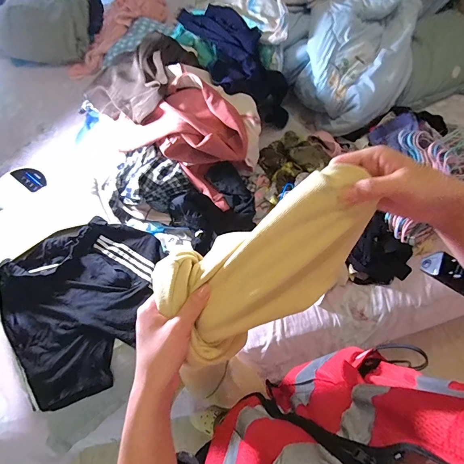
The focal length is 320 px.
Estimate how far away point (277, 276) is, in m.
0.313
